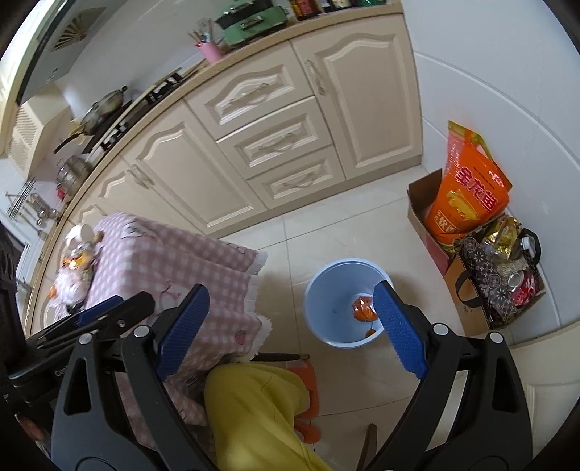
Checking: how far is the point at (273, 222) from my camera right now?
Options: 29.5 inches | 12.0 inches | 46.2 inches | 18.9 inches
46.2 inches
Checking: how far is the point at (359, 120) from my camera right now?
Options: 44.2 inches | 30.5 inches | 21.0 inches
30.5 inches
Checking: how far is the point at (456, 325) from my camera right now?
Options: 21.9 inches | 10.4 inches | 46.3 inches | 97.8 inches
21.9 inches
